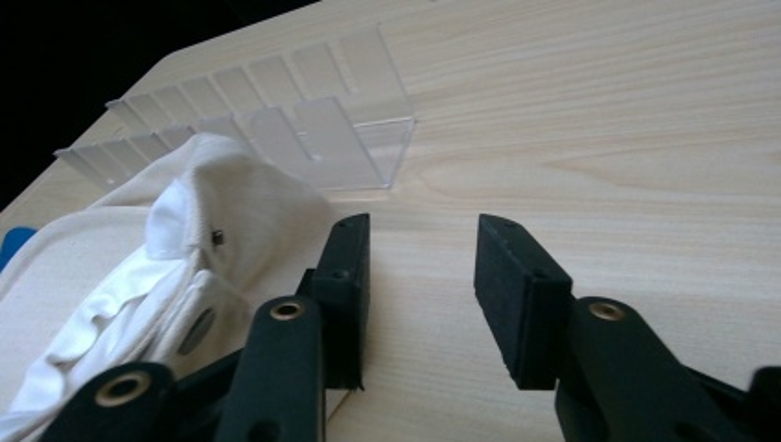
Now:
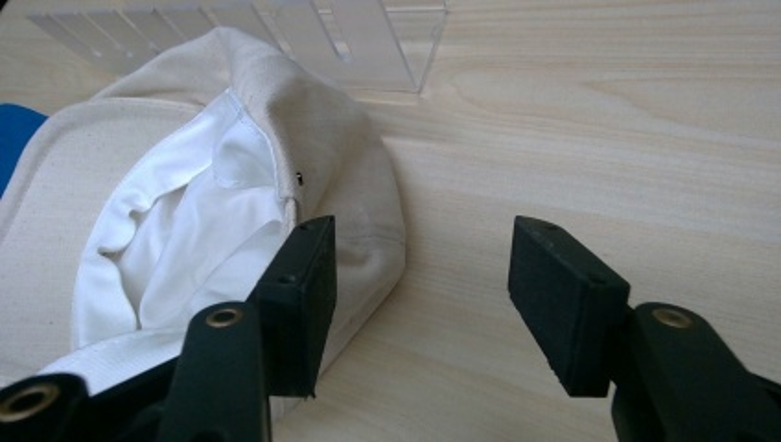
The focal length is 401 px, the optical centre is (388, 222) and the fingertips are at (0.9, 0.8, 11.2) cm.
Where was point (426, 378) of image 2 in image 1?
out of view
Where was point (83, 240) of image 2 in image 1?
[41, 350]
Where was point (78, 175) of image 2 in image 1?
[54, 283]
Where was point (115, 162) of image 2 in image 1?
[93, 270]
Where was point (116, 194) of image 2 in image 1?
[87, 300]
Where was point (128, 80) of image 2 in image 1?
[119, 190]
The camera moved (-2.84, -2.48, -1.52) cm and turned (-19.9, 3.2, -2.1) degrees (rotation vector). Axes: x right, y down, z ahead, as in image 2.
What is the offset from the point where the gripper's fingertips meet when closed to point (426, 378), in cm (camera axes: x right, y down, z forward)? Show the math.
In image 1: out of view, so can't triangulate
Depth by eye: about 18.1 cm
Right of the camera = (x - centre x) * depth / focal length = (426 - 388) * 18.1 / 401 = 1.7 cm
Down from the camera = (y - centre y) * depth / focal length = (378 - 222) * 18.1 / 401 = 7.0 cm
Offset = (right, down, depth) - fingertips = (1.7, 7.0, 18.1) - (0.9, 0.8, 11.2) = (0.8, 6.2, 6.9) cm
Is that point where the fingertips would close? no
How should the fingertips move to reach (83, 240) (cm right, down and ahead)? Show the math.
In image 1: (41, 350)
Lens distortion: small
With the camera's turn undone = (41, 350) rotated by (19.9, -3.2, 2.1) degrees = (14, 196)
Parallax in x = 14 - 83 = -69 px
Pixels from centre = 14 - 388 = -374 px
Depth = (focal length * move right - pixels from centre * move ahead) / parallax = (401 * (-2.84) - (-374) * (-1.52)) / (-69) = (-1138.84 - 568.48) / (-69) = -1707.32 / (-69) = 24.7 cm
Right of the camera: about -19.0 cm
Down from the camera: about 1.1 cm
Offset = (right, down, depth) - fingertips = (-19.0, 1.1, 24.7) - (0.9, 0.8, 11.2) = (-19.9, 0.3, 13.5) cm
Is that point where the fingertips would close? no
